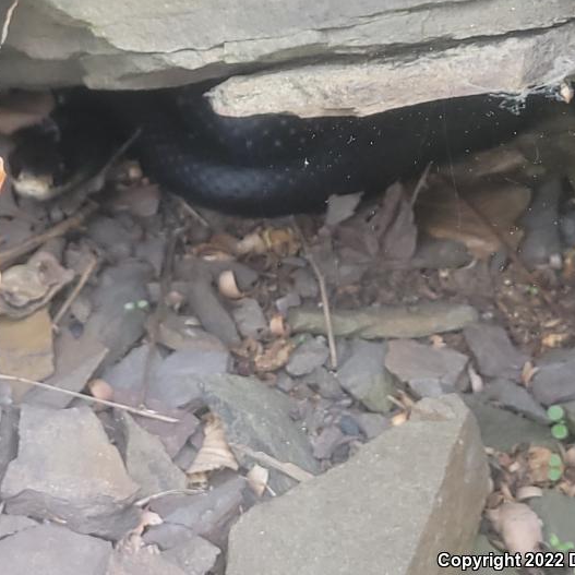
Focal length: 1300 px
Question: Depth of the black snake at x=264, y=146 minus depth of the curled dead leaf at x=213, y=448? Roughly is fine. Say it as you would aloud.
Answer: one hundred sixty-four millimetres

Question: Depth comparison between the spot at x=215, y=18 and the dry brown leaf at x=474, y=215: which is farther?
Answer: the dry brown leaf at x=474, y=215

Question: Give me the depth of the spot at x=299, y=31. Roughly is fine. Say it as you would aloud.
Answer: six hundred thirty-six millimetres

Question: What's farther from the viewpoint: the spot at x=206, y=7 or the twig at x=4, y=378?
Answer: the twig at x=4, y=378

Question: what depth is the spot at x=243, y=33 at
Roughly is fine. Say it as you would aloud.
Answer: six hundred forty-four millimetres

